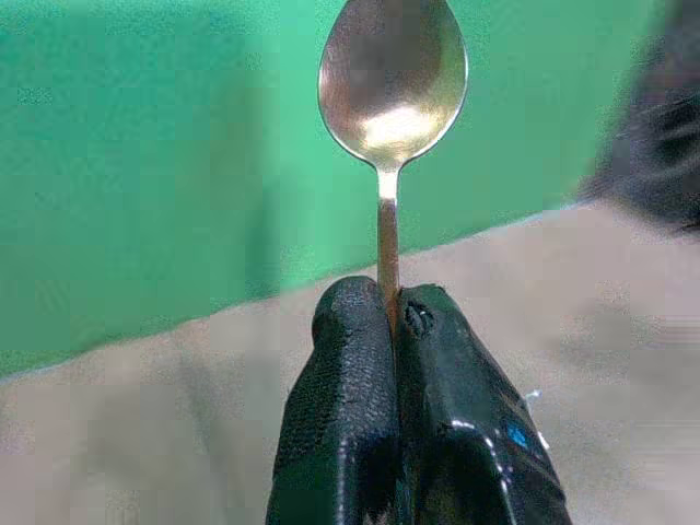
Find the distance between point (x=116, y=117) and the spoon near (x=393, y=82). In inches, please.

5.3 inches

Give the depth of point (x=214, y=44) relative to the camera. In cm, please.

19.1 centimetres

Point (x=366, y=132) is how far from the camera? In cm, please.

11.7 centimetres

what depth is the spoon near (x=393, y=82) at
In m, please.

0.117 metres

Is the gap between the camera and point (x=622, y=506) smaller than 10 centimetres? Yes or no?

no

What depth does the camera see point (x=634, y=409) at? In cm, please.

26.1 centimetres

